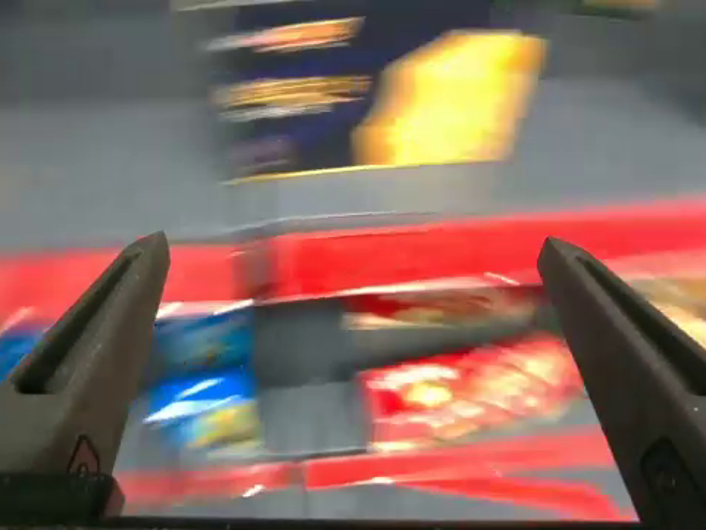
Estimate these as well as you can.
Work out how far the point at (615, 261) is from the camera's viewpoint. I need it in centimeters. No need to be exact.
Approximately 28 cm
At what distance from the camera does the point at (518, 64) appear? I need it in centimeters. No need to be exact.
Approximately 25 cm
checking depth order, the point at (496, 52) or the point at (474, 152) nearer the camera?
The point at (496, 52)
